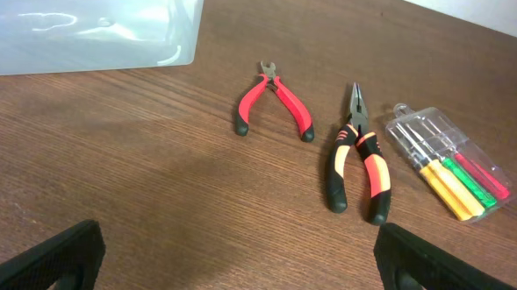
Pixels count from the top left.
Question: Relative position in the image: is the pliers at 270,81 right or left of the screwdriver pack at 465,179? Return JSON.
Answer: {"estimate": "left"}

Question: Would the fingertips go beyond being level with the pliers at 270,81 if the gripper moved 0.6 m the way it points? Return JSON.
Answer: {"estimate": true}

Question: Which way does the screwdriver pack at 465,179 have to go in the picture to reach the pliers at 270,81? Up or down? Return JSON.
Answer: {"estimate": "up"}

